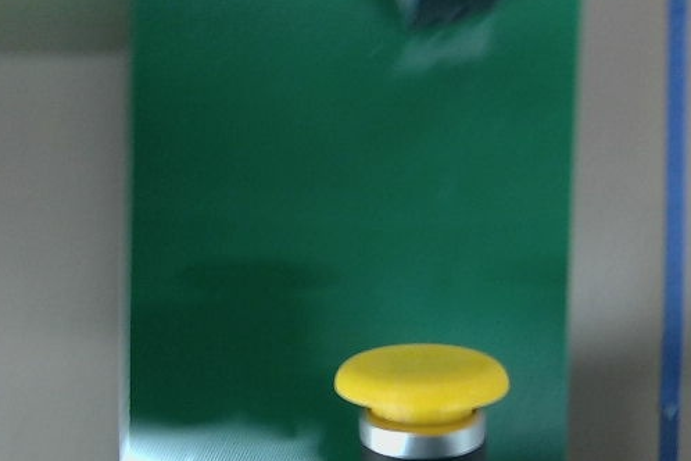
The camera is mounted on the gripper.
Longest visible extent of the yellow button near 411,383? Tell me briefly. My estimate is 1.5 in.
